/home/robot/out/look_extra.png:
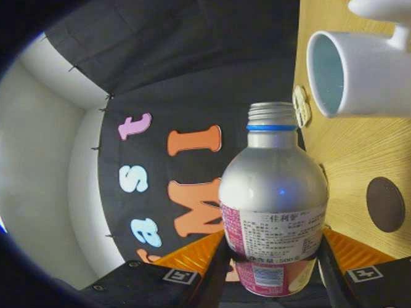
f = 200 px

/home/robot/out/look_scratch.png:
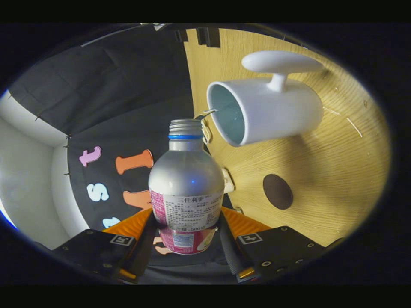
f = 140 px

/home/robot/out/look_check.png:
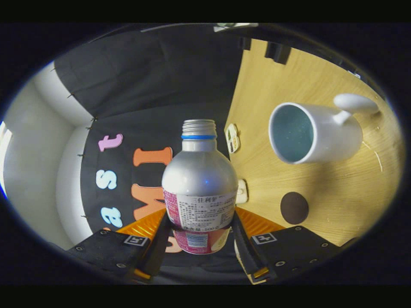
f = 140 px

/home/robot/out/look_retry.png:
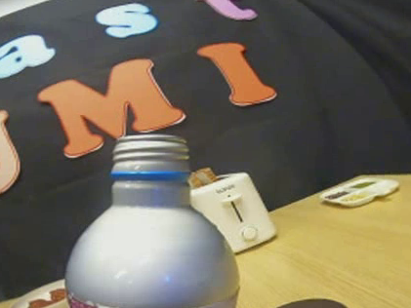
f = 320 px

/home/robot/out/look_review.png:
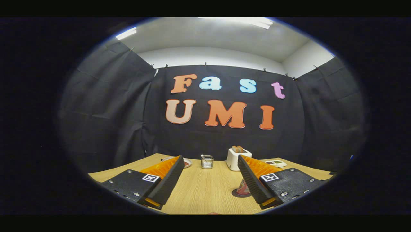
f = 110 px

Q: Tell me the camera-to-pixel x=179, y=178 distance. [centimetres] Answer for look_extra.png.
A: ~105.1cm
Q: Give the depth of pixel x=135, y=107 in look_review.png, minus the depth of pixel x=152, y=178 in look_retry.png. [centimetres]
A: 87.1cm
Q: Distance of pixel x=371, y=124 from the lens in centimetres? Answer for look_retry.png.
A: ~101.9cm
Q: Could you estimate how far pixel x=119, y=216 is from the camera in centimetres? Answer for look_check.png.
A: ~82.2cm
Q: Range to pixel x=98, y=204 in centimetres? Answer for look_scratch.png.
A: ~80.5cm
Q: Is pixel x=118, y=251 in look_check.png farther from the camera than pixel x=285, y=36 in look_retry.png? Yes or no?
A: no
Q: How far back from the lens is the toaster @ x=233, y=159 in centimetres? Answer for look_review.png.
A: ~66.7cm
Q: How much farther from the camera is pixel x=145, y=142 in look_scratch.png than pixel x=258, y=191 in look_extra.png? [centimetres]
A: 86.4cm
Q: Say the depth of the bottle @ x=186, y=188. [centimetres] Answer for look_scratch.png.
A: ~9.0cm
